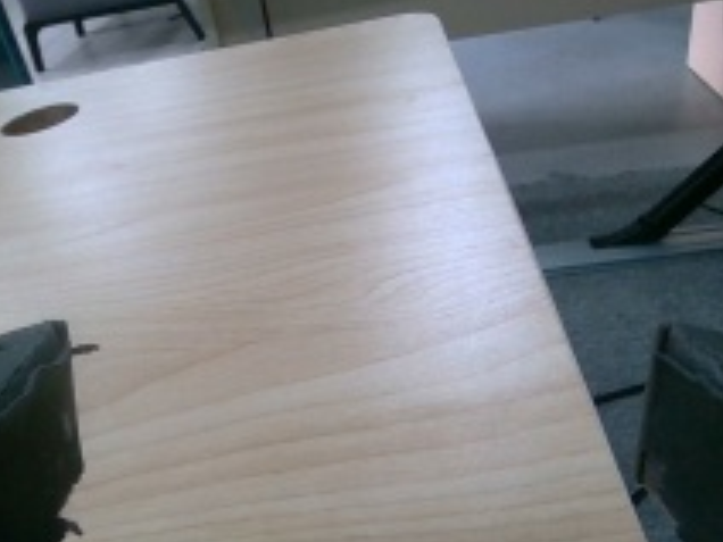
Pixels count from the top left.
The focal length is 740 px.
How far away does point x=83, y=69 sit from the point where this was shot, in centimeters? Format: JSON
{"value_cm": 313.0}
Say whether point x=100, y=76 is located less than 100 centimetres from the camera that shot this. Format: JSON
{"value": true}
Find the real distance, not the image one, between point x=288, y=168 and point x=52, y=257. Answer in centimeters. Format: JSON
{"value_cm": 10.4}
what is distance of point x=458, y=148 to the camera
Answer in centimeters. Format: JSON
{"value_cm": 31.1}
